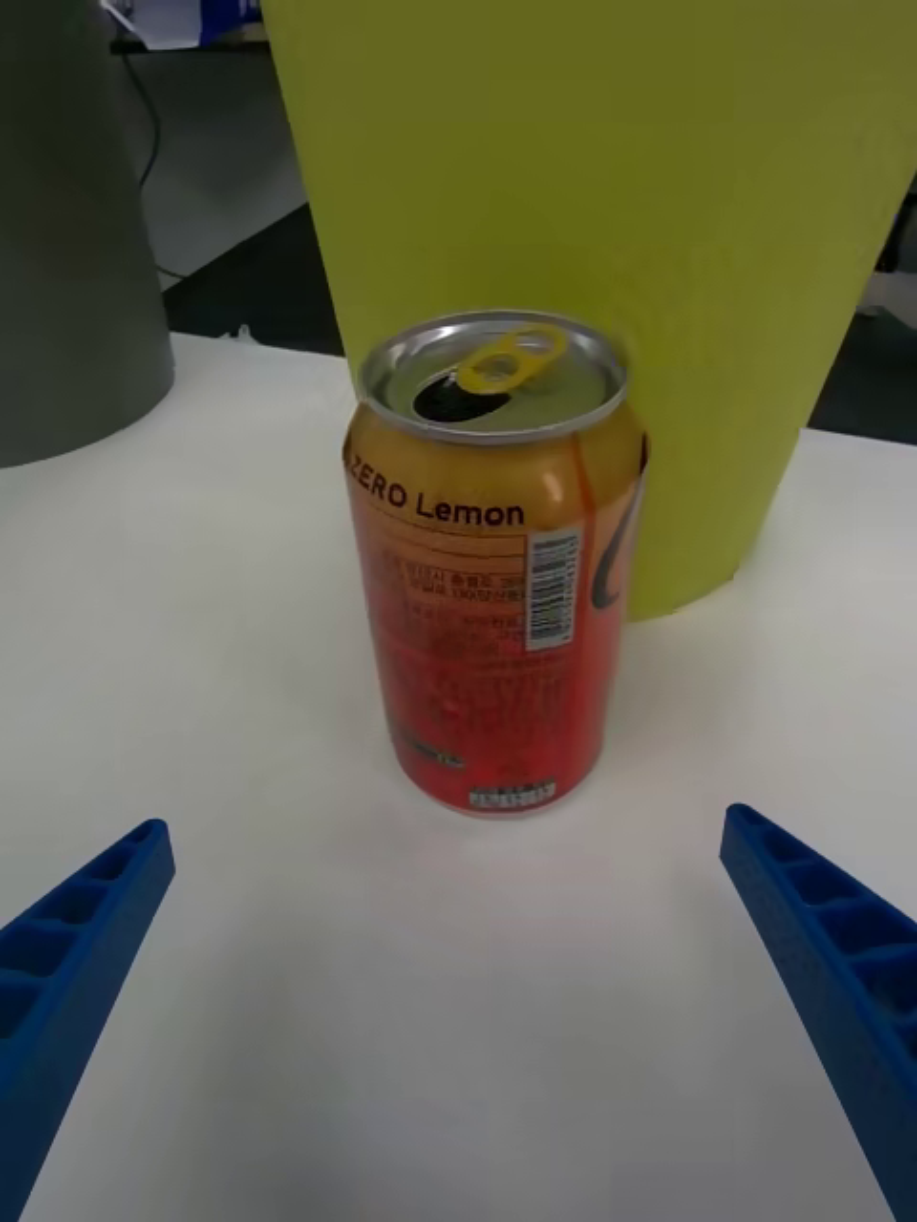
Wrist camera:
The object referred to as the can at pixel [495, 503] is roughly 12 centimeters long.
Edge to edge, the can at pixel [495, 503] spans 6 centimeters.
